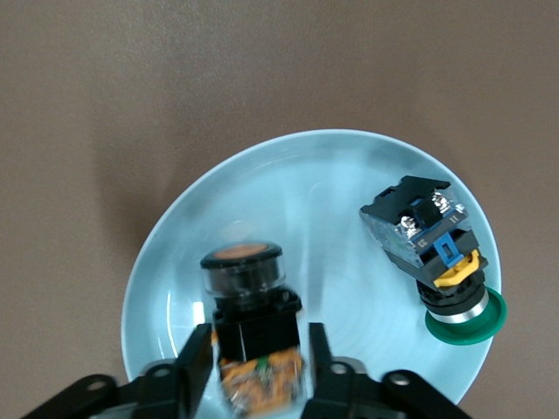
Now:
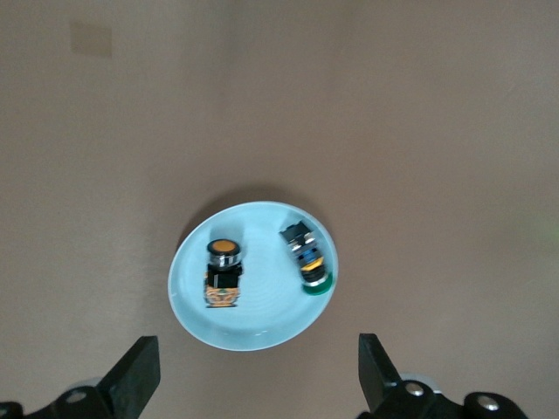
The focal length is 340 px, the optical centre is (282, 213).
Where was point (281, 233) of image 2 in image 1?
[365, 210]
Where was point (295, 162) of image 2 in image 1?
[376, 42]
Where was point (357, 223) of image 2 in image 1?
[523, 172]
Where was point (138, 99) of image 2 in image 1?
out of view
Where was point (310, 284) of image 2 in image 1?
[452, 318]
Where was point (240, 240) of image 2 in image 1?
[282, 237]
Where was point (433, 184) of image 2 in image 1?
out of view
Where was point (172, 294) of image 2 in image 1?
hidden
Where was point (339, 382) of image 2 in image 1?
out of view
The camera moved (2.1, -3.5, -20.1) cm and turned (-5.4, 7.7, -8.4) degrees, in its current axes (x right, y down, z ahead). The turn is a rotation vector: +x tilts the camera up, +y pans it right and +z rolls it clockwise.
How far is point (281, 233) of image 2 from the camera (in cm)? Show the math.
Match in image 1: (365, 210)
Lens distortion: small
With the camera's turn undone = (365, 210) rotated by (5.4, -7.7, 8.4) degrees = (320, 187)
Parallax in y = 187 - 233 = -46 px
Pixels from centre = 187 - 213 = -26 px
Depth = (focal length * move down - pixels from centre * move ahead) / parallax = (340 * (-3.5) - (-26) * (-20.1)) / (-46) = (-1190 - 522.6) / (-46) = -1712.6 / (-46) = 37.2 cm
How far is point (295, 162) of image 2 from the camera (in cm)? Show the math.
Match in image 1: (376, 42)
Lens distortion: small
With the camera's turn undone = (376, 42) rotated by (5.4, -7.7, 8.4) degrees = (358, 19)
Parallax in y = 19 - 162 = -143 px
Pixels from centre = 19 - 213 = -194 px
Depth = (focal length * move down - pixels from centre * move ahead) / parallax = (340 * (-3.5) - (-194) * (-20.1)) / (-143) = (-1190 - 3899.4) / (-143) = -5089.4 / (-143) = 35.6 cm
